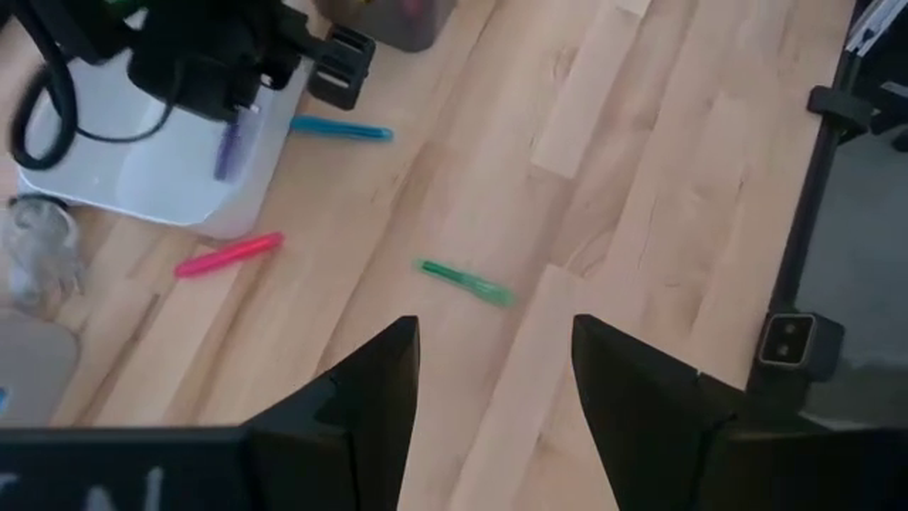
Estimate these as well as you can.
Tell me the sideways distance I'd have to cover to line up with the pink marker at <241, 250>.
Answer: Left 189 millimetres.
Check whether the green marker at <490, 291> sits less than 100 millimetres away from the jaw tips.
Answer: No.
What distance along the pointing axis separates the jaws from the pink marker at <241, 250>?
Answer: 260 millimetres.
